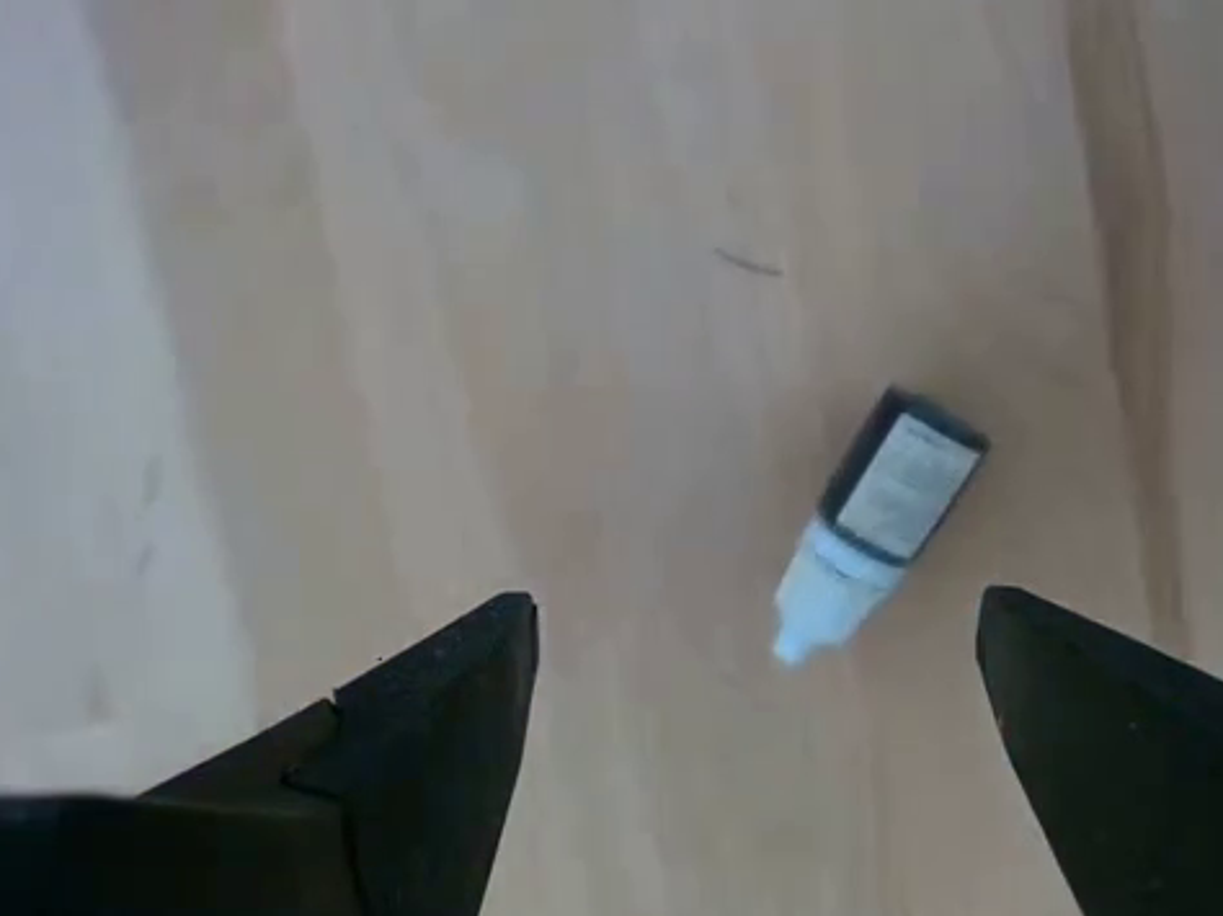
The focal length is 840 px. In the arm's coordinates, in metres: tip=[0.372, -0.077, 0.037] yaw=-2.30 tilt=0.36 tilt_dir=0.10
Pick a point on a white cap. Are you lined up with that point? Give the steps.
White cap: at (839, 581)
Where the gripper would land: (788, 570)
Error right in the picture ≈ 0.008 m
Error up in the picture ≈ 0.000 m
Picture right, in the arm's axes = (cos(yaw), sin(yaw)) = (cos(-2.30), sin(-2.30)) = (-0.666, -0.746)
Picture up, in the arm's axes = (-sin(yaw), cos(yaw)) = (0.746, -0.666)
Move = error right × picture right + error up × picture up = 0.008 × (-0.666, -0.746) + 0.000 × (0.746, -0.666) = (-0.005, -0.006) m
Goal = tip + move = (0.372, -0.077) + (-0.005, -0.006) = (0.367, -0.083) m
Distance to move = √((-0.005)² + (-0.006)²) = 0.008 m
Lined up (within 0.02 m)? 0.008 < 0.02, so yes
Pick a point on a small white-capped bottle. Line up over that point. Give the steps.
Small white-capped bottle: at (914, 455)
Where the gripper would land: (788, 570)
Error right in the picture ≈ 0.020 m
Error up in the picture ≈ 0.020 m
Picture right, in the arm's axes = (cos(yaw), sin(yaw)) = (cos(-2.30), sin(-2.30)) = (-0.666, -0.746)
Picture up, in the arm's axes = (-sin(yaw), cos(yaw)) = (0.746, -0.666)
Move = error right × picture right + error up × picture up = 0.020 × (-0.666, -0.746) + 0.020 × (0.746, -0.666) = (0.002, -0.028) m
Goal = tip + move = (0.372, -0.077) + (0.002, -0.028) = (0.374, -0.105) m
Distance to move = √(0.002² + (-0.028)²) = 0.028 m
Lined up before the move (within 0.02 m)? 0.028 ≥ 0.02, so no
